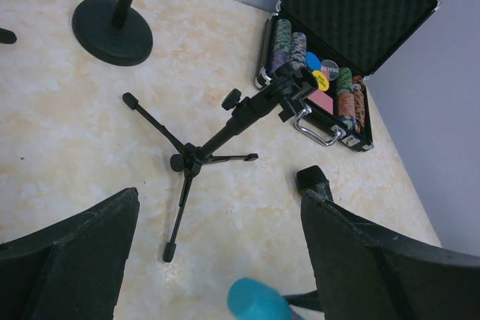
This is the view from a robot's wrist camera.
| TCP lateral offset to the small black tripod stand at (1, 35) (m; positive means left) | +0.240 |
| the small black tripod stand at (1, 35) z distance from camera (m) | 0.316 |
